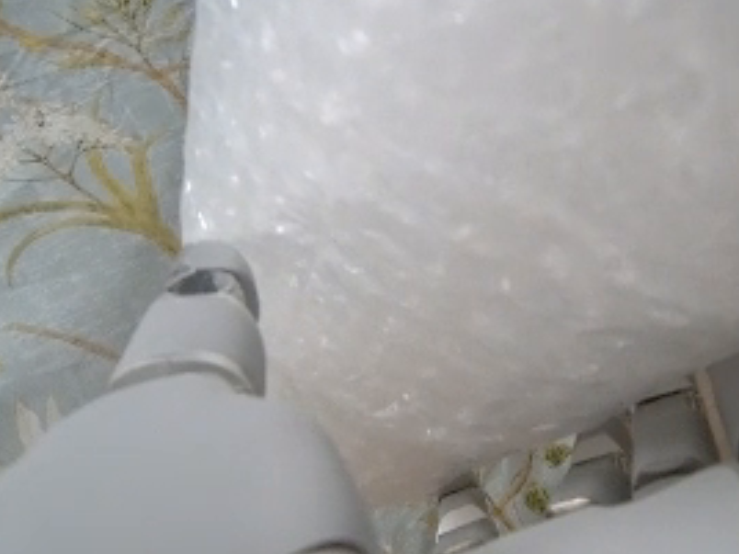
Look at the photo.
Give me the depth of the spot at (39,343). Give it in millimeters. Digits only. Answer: 422
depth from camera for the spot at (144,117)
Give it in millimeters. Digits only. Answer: 536
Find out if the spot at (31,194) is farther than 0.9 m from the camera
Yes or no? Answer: no
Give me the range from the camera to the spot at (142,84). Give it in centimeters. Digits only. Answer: 55.3
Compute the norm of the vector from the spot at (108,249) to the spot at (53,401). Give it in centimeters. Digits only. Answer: 10.7
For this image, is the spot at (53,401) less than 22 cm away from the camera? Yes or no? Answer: no
